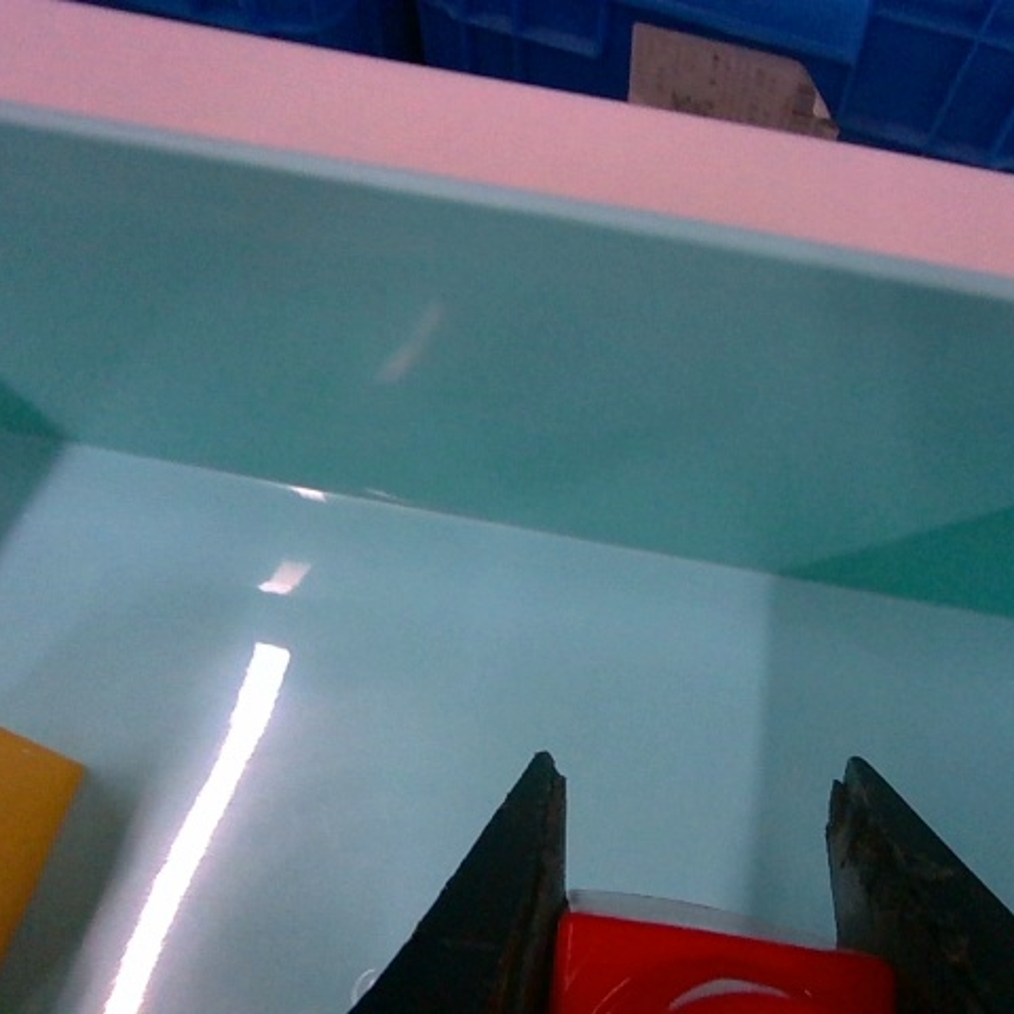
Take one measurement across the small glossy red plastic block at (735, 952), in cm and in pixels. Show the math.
Actual span ≈ 2.6 cm
Endpoints: (558, 952), (846, 952)
Span in pixels = 846 - 558 = 288 px
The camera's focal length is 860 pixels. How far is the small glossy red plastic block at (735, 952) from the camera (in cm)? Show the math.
Distance = focal length · actual span / span in pixels = 860 · 2.6 / 288 = 7.8 cm
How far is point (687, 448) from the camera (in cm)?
16.4
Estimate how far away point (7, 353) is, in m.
0.180
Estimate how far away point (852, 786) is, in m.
0.094
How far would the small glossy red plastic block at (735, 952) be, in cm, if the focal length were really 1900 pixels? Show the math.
Distance = focal length · actual span / span in pixels = 1900 · 2.6 / 288 = 17.2 cm
